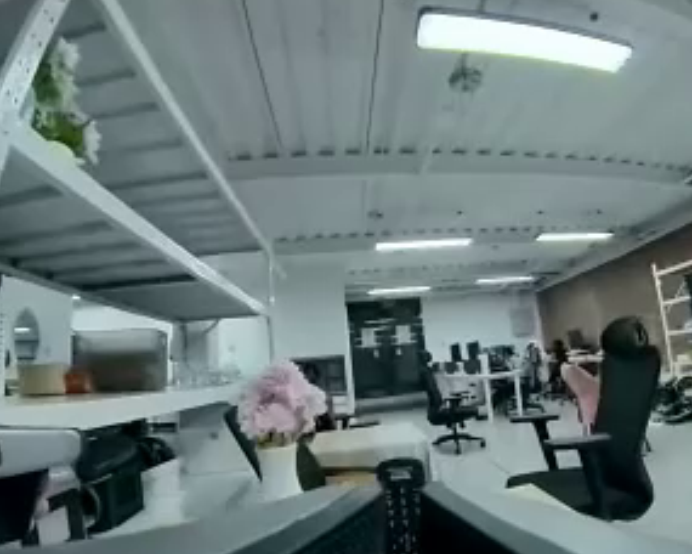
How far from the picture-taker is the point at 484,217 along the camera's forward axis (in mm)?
4599

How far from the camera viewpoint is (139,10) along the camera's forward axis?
5.470 feet

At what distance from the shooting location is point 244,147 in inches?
119.46

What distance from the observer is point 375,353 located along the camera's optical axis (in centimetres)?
502.8

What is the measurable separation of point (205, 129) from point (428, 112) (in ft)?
5.684

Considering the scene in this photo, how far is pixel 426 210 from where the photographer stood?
14.295 feet

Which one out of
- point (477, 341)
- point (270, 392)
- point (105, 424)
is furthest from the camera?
point (477, 341)

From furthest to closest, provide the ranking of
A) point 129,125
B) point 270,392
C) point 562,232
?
point 562,232, point 129,125, point 270,392

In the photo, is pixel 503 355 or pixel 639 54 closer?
pixel 639 54

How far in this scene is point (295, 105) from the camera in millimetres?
2587

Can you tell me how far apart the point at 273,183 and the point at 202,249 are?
153.7 cm

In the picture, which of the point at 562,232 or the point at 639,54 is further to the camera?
the point at 562,232

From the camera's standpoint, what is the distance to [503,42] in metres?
1.562

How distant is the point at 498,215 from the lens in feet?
14.806

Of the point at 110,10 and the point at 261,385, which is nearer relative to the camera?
the point at 261,385

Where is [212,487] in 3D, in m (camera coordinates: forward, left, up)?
(1.333, 0.559, -0.829)

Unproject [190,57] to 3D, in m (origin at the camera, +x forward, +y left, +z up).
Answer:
(2.056, 0.975, 1.337)

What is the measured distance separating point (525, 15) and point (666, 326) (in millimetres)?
4179

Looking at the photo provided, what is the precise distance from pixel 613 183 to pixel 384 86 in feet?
10.025

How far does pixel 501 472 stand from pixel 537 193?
309.7cm

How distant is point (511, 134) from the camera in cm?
292.1

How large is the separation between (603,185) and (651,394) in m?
3.572

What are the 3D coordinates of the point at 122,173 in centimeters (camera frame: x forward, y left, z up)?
(139.2, 90.5, 41.9)
